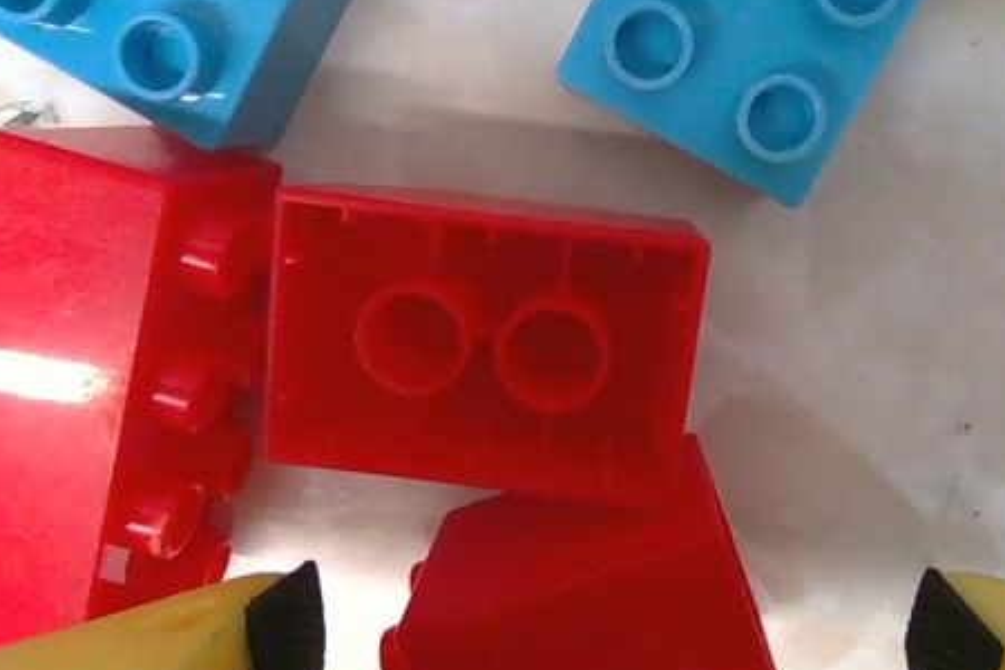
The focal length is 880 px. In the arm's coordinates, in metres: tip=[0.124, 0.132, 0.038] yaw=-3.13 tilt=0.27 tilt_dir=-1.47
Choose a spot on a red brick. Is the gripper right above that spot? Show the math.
Red brick: pixel (608, 655)
Going straight down, the gripper lands at: (613, 616)
Error right in the image ≈ -0.001 m
Error up in the image ≈ -0.004 m
Image right, in the arm's axes = (cos(yaw), sin(yaw)) = (cos(-3.13), sin(-3.13)) = (-1.000, -0.012)
Image up, in the arm's axes = (-sin(yaw), cos(yaw)) = (0.012, -1.000)
Move = error right · image right + error up · image up = -0.001 · (-1.000, -0.012) + (-0.004) · (0.012, -1.000) = (0.001, 0.004) m
Goal = tip + move = (0.124, 0.132) + (0.001, 0.004) = (0.125, 0.136) m
Length of the move = √(0.001² + 0.004²) = 0.004 m
Lined up (within 0.02 m)? 0.004 < 0.02, so yes
